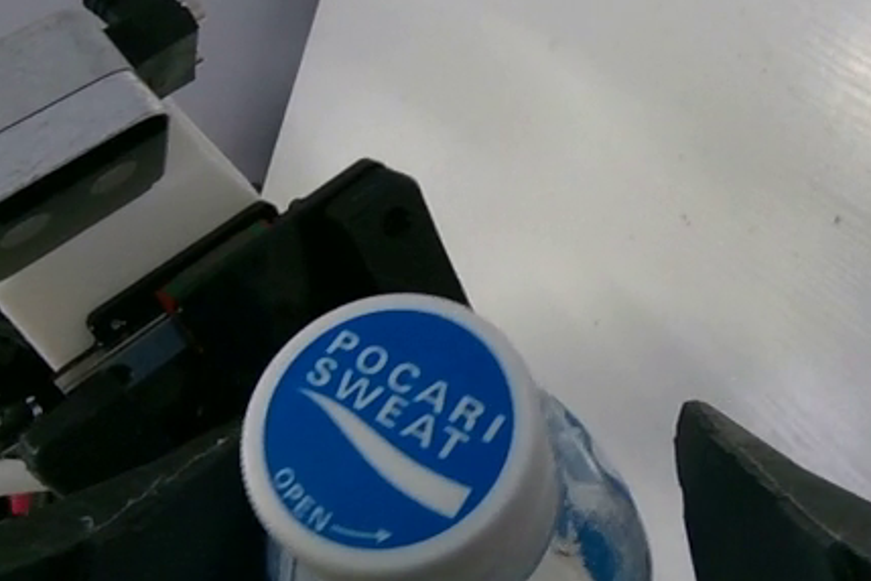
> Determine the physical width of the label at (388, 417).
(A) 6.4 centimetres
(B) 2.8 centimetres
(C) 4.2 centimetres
B
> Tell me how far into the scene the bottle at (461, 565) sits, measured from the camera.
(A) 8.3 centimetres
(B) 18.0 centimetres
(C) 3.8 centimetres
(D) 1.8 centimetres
A
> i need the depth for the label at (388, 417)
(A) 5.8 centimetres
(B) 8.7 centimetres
B
